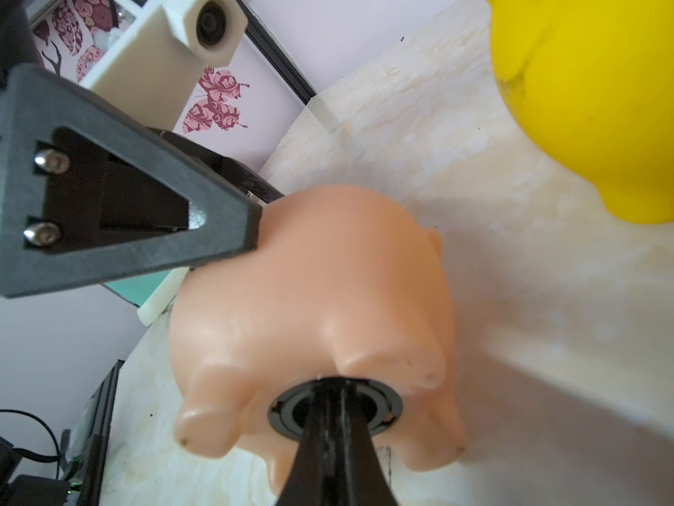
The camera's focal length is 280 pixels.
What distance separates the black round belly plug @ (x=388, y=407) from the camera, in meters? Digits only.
0.091
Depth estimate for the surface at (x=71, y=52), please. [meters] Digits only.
0.499
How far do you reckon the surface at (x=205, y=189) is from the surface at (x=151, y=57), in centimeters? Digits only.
8.5
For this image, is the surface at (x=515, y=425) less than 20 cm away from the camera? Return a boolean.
true
